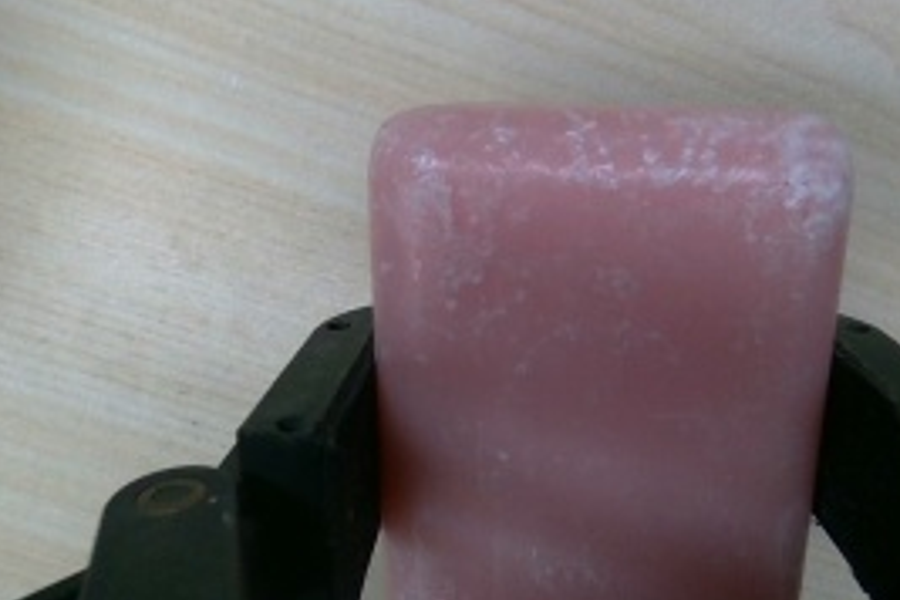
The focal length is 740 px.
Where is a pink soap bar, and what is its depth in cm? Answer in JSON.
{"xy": [608, 244], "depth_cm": 6.5}
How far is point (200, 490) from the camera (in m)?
0.068
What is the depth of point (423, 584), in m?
0.075
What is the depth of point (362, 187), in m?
0.124
